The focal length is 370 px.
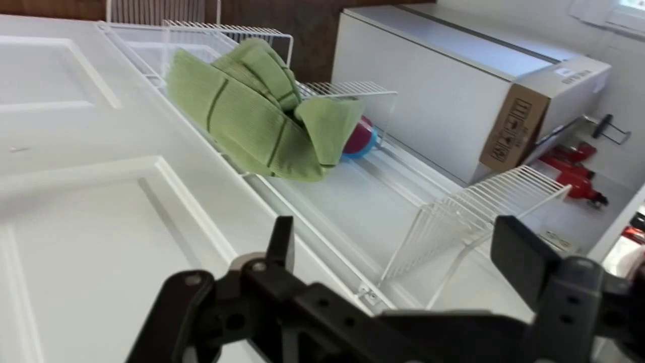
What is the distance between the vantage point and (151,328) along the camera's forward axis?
8.9 centimetres

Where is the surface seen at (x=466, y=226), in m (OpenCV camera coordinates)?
(0.206, 0.062, 0.536)

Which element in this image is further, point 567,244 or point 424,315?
point 567,244

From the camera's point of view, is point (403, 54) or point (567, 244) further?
point (403, 54)

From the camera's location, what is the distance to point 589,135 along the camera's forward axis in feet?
4.540

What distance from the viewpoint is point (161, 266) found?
37.0 cm

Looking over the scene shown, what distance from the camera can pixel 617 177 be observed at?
4.580 ft

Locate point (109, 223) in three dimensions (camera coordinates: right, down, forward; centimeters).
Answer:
(-23.5, 4.4, 40.3)

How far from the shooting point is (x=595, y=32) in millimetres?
1295

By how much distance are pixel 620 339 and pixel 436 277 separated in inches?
13.47

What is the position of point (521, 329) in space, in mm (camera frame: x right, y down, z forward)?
(47, 35, 89)

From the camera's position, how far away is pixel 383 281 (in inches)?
16.21

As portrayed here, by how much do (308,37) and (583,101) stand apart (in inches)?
38.10

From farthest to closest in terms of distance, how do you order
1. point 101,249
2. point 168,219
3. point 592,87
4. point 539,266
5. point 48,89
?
point 592,87
point 48,89
point 168,219
point 101,249
point 539,266

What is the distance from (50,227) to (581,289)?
453 mm

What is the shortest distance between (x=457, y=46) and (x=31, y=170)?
1129mm

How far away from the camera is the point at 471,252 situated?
50.2 centimetres

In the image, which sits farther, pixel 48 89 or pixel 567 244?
pixel 567 244

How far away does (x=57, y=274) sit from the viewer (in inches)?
13.52

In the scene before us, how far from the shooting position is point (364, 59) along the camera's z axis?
136.7 centimetres

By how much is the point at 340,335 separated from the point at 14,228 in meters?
0.431

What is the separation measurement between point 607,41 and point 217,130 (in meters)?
1.449

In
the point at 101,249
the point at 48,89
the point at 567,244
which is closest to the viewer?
the point at 101,249
